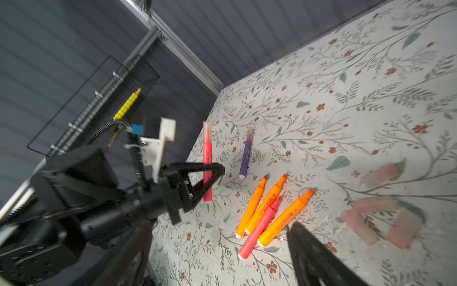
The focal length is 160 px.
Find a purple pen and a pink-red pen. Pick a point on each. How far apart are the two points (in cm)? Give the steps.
Purple pen: pixel (245, 154), depth ≈ 40.2 cm
Pink-red pen: pixel (207, 153), depth ≈ 26.6 cm
Gap in the image plane ≈ 8.5 cm
Depth gap = 40.2 - 26.6 = 13.6 cm
Straight-line distance = sqrt(gap in the image plane^2 + depth gap^2) = sqrt(8.5^2 + 13.6^2) = 16.0 cm
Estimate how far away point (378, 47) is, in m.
0.30
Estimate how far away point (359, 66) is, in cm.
31.0
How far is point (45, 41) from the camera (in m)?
0.49
